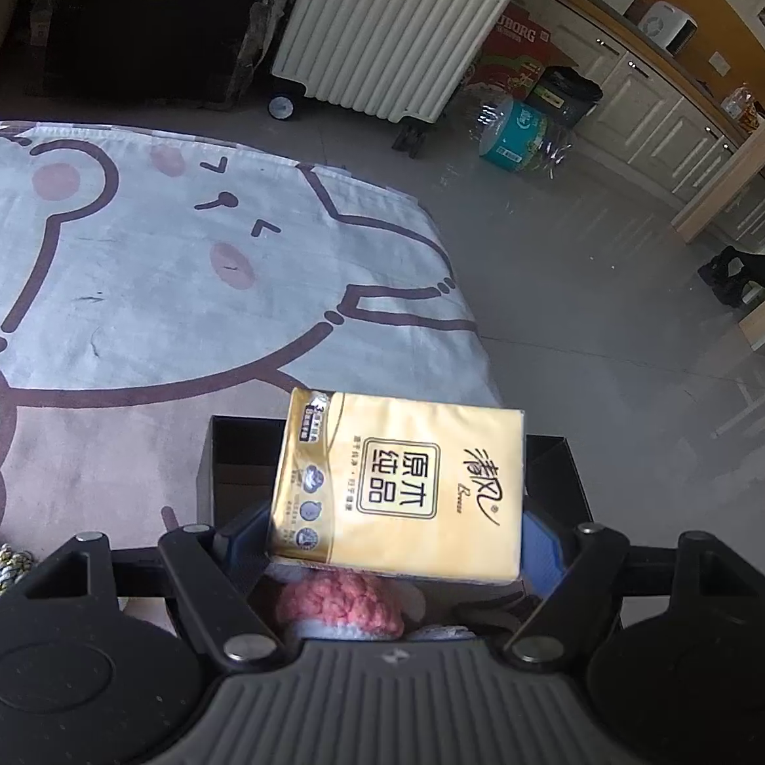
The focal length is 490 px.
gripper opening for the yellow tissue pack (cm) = 4.6
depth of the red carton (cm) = 98.6
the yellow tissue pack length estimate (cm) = 6.5
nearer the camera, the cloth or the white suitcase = cloth
